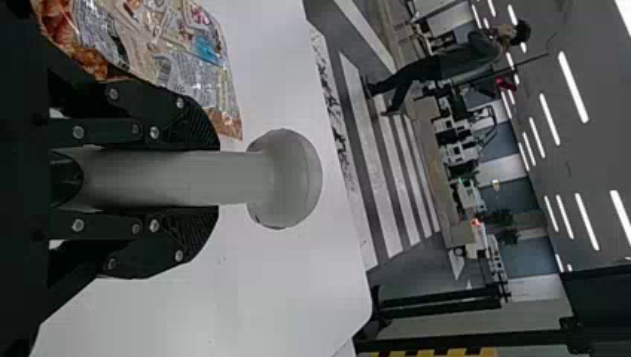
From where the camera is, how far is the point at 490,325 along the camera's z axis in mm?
2158

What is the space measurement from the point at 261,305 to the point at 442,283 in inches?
206.03

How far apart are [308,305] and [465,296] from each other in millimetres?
2263

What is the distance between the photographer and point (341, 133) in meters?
2.926

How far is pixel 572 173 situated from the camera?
22.533ft

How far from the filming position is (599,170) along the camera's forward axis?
529.3 centimetres

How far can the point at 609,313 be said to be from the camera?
1145 mm

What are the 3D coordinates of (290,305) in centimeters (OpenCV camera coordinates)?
(-4.0, 17.2, 43.1)

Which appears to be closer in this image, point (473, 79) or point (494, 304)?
point (494, 304)

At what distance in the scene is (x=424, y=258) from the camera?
439.5 cm

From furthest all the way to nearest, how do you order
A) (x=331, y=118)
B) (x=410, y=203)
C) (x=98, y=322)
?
(x=410, y=203) > (x=331, y=118) > (x=98, y=322)

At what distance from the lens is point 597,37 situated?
4.023 metres

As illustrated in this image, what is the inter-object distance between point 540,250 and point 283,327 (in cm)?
1462.7

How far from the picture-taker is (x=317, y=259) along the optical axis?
519mm

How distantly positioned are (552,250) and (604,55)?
34.238 feet

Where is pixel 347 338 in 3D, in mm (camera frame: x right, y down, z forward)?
(45, 269, 536)

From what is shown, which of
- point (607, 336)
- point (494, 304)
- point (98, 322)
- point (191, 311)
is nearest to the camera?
point (98, 322)

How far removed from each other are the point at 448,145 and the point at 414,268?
596.6 cm

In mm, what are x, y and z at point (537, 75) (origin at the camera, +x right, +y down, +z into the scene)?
(4859, -2285, 7165)

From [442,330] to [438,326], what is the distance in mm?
85

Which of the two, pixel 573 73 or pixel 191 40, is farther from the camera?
pixel 573 73

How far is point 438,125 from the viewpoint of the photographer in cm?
893.4
